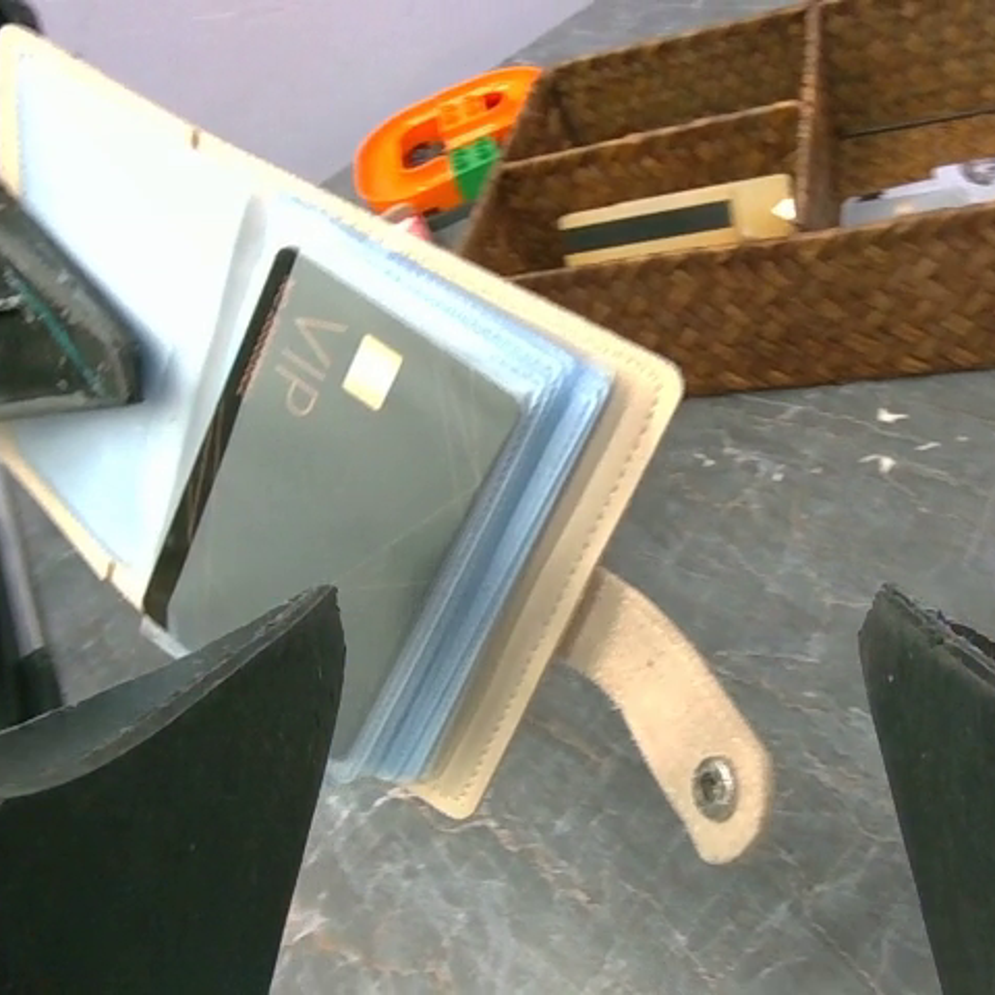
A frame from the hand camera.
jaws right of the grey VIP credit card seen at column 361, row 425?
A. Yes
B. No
A
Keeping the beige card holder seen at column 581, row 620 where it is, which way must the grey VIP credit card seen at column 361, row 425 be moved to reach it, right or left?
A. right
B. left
A
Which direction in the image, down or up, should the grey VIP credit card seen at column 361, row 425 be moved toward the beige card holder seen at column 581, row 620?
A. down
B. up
A
